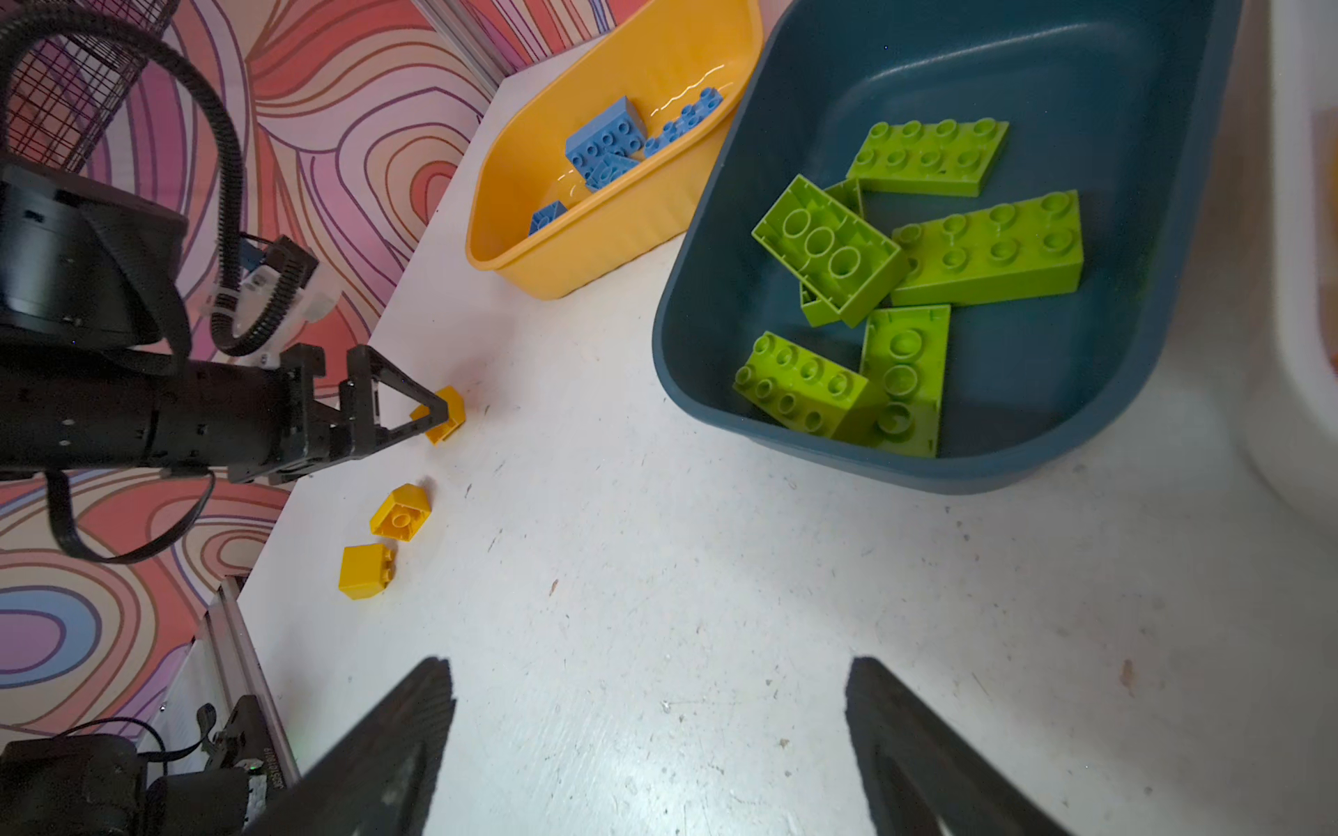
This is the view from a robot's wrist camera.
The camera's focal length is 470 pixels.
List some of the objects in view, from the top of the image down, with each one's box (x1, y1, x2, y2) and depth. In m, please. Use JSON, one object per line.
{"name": "yellow plastic bin", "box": [466, 0, 764, 300], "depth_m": 0.403}
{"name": "dark blue plastic bin", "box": [653, 0, 1240, 493], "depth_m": 0.198}
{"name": "blue toy brick", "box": [645, 88, 723, 158], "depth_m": 0.326}
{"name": "blue toy brick", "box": [565, 97, 646, 179], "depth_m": 0.376}
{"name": "green toy brick", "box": [847, 118, 1008, 197], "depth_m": 0.224}
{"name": "blue toy brick", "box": [586, 154, 638, 191], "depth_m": 0.389}
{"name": "green toy brick", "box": [753, 176, 909, 327], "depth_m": 0.202}
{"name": "green toy brick", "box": [824, 179, 864, 218], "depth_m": 0.236}
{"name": "green toy brick", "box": [891, 191, 1084, 306], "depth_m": 0.180}
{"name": "green toy brick", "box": [799, 282, 840, 327], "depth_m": 0.226}
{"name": "green toy brick", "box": [860, 304, 951, 458], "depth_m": 0.203}
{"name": "green toy brick", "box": [734, 332, 888, 441], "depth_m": 0.200}

